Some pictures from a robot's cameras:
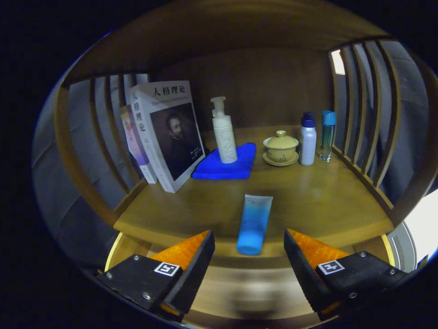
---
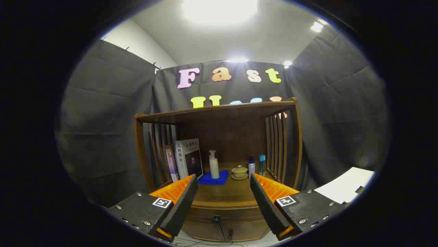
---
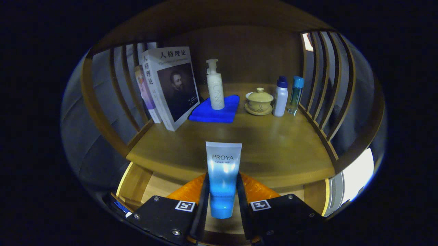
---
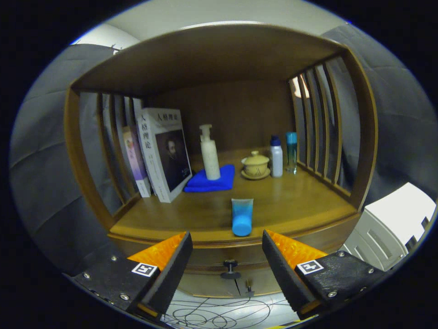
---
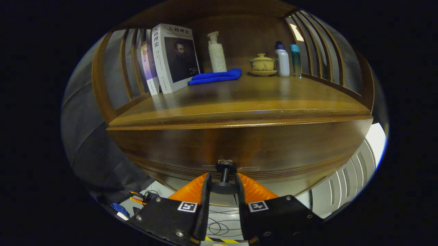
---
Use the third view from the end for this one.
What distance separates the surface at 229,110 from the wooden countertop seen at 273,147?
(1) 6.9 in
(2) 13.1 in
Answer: 1
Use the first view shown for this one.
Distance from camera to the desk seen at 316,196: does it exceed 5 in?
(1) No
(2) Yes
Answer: 2
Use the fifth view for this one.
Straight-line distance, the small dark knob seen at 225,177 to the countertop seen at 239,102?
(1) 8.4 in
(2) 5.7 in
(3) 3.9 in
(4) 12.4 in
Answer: 3
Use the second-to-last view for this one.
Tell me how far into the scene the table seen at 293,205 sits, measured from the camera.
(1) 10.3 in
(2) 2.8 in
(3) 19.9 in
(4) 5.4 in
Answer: 1
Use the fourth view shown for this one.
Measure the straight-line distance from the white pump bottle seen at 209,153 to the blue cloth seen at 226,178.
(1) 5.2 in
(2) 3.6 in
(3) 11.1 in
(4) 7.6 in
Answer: 2
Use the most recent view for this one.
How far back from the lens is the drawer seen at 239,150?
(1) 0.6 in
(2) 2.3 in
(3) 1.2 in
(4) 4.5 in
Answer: 4
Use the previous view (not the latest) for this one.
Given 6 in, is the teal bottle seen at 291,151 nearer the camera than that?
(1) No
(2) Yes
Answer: 1
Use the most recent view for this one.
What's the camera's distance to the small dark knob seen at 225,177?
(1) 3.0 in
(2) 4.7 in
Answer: 2
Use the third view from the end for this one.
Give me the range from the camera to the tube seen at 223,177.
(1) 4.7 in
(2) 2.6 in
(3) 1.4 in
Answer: 1
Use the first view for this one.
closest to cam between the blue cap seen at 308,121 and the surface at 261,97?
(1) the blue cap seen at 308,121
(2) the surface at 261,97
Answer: 1
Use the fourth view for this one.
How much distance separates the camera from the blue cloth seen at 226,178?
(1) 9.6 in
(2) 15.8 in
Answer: 2
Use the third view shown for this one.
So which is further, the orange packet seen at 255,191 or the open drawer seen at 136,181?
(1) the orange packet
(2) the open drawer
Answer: 2
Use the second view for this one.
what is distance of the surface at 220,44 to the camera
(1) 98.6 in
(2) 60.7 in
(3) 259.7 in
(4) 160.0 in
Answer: 2
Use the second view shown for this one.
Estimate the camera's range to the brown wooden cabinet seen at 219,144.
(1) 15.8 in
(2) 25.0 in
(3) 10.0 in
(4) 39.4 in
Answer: 2
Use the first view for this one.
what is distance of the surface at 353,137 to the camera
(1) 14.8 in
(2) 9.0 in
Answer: 2
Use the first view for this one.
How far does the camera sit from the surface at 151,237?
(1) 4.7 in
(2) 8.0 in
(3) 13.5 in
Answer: 2
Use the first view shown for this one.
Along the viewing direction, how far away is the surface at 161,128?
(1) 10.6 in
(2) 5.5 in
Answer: 1
